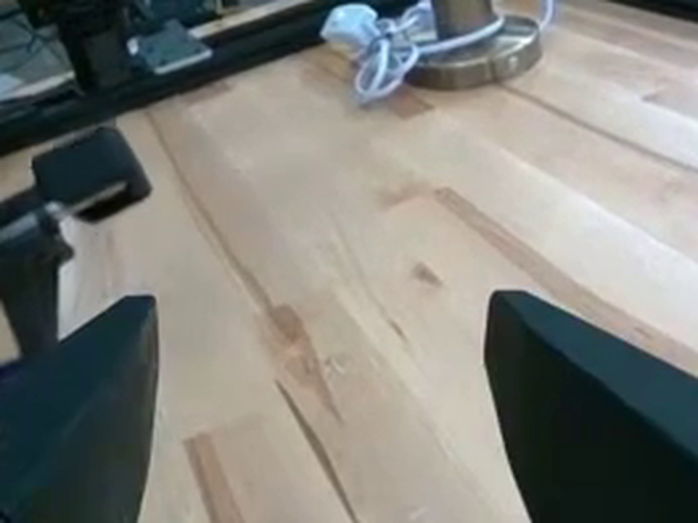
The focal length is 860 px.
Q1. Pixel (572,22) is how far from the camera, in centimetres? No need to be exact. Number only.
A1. 64

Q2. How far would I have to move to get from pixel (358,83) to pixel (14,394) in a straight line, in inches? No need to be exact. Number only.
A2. 22

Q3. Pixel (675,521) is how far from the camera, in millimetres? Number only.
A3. 72

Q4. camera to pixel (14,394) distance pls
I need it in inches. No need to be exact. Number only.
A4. 3

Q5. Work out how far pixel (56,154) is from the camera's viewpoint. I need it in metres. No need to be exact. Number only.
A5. 0.33

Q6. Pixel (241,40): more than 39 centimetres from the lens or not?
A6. yes

